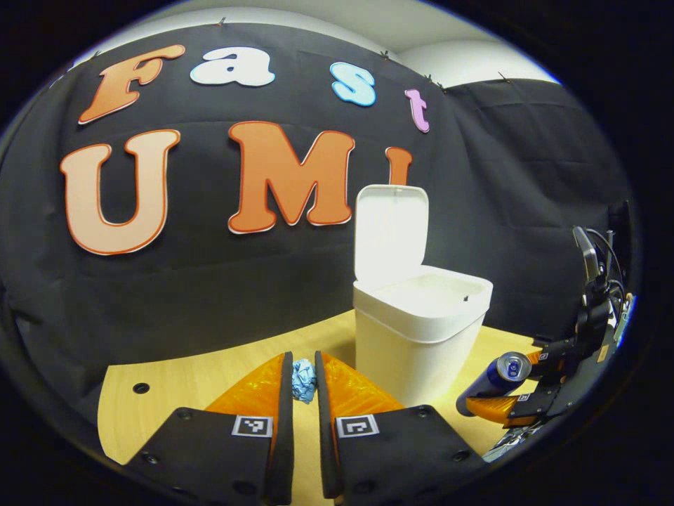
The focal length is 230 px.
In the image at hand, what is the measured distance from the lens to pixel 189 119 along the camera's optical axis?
0.325m

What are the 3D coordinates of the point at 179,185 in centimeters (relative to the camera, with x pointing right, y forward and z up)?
(-31.8, 36.1, 16.5)

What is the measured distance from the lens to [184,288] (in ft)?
1.388

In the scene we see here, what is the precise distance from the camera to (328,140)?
0.563m

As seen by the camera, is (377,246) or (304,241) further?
(304,241)

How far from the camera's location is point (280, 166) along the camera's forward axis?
0.495 meters

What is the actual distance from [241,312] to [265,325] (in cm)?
9.3

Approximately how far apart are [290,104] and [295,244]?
0.439 meters

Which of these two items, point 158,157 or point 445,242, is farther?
point 445,242

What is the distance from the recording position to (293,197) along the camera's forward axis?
539 mm

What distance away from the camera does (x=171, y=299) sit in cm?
40.6

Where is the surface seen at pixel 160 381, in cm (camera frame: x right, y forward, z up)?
(-42.3, 33.9, -37.2)

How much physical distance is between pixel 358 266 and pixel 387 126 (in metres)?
0.663

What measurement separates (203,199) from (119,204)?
196 mm

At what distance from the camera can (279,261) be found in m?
0.567

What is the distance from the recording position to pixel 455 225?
3.440 ft

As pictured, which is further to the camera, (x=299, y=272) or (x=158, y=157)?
(x=299, y=272)

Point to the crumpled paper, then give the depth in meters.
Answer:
(303,380), 0.104 meters
